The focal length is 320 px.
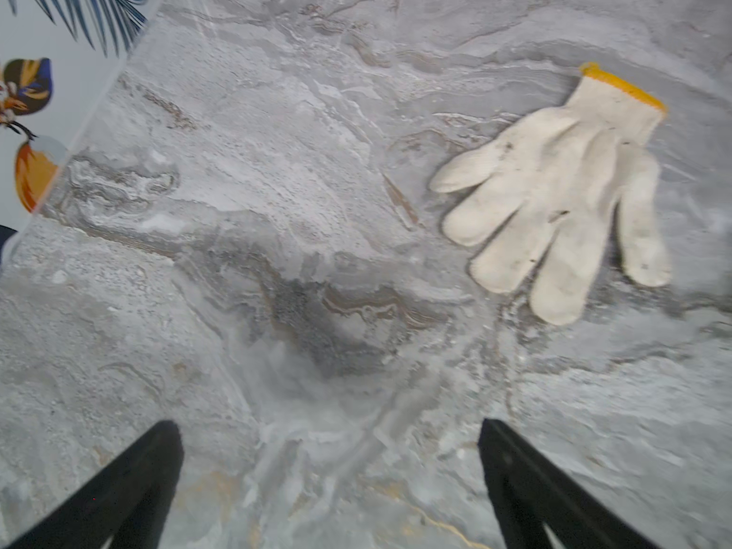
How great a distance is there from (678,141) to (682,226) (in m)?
0.076

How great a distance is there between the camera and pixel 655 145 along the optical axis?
0.280m

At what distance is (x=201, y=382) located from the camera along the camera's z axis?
0.658ft

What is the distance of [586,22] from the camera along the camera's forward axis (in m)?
0.328

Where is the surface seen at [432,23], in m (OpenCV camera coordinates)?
(0.065, -0.238, 0.322)

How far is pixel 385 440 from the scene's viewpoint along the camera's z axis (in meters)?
0.196

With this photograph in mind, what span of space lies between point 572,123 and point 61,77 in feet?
1.457

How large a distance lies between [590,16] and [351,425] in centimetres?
42.0

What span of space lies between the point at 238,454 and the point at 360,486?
2.90 inches

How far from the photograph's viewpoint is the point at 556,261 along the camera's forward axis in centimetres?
23.5

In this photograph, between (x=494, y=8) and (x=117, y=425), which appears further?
(x=494, y=8)

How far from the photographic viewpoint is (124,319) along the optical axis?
0.211m

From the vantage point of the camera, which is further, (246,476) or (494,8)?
(494,8)

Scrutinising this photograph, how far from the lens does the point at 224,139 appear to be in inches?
10.44

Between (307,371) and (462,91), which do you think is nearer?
(307,371)

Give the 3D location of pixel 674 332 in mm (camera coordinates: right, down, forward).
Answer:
(195, 34, 229)

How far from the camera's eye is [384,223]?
244 mm

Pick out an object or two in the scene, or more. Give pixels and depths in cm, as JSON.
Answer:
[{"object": "white knitted glove", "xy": [558, 196], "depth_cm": 24.9}]
